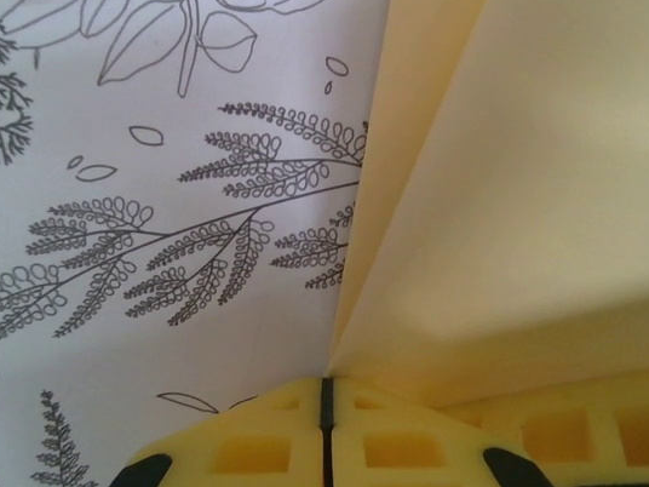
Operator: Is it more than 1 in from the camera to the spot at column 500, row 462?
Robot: yep
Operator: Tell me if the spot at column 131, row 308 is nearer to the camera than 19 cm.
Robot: yep
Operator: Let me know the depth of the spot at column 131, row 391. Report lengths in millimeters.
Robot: about 86 mm
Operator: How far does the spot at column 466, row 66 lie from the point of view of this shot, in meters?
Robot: about 0.082 m
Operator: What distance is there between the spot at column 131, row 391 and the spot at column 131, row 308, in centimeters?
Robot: about 1.6 cm
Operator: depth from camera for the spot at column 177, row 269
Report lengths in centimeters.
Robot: about 8.3 cm
